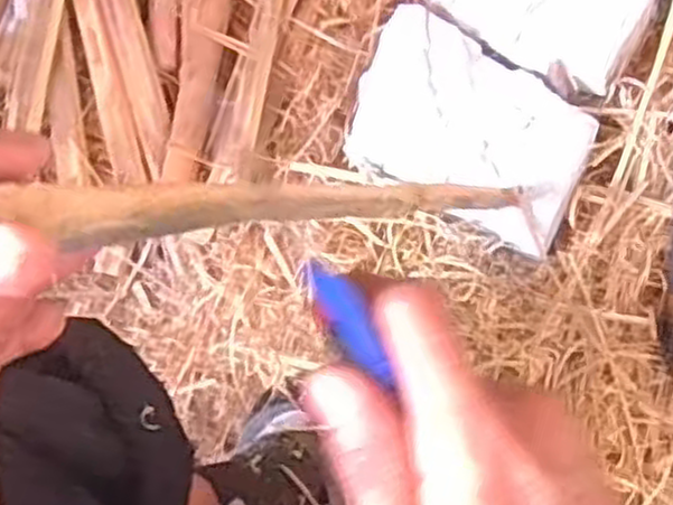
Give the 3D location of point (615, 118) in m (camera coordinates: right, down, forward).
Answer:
(0.237, -0.115, 0.683)

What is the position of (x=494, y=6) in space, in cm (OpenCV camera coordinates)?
(13.5, -21.2, 70.1)

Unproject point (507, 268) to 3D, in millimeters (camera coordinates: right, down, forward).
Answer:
(145, 13, 698)

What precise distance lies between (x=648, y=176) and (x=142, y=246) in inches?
17.35

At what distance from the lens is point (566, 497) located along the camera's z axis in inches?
8.28

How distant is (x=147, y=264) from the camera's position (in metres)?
0.768

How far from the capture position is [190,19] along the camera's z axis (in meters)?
0.803

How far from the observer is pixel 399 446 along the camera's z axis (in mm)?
219

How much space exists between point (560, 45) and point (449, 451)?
0.540 m

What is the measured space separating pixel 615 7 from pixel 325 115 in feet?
0.873

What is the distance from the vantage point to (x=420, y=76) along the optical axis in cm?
69.6

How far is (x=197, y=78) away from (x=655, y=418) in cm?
49.6

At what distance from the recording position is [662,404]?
0.667 metres

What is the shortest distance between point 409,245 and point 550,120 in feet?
0.510

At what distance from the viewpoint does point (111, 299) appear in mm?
767

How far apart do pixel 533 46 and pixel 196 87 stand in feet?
0.990

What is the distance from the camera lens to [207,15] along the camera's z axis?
79.7 centimetres

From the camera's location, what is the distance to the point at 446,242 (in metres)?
0.697
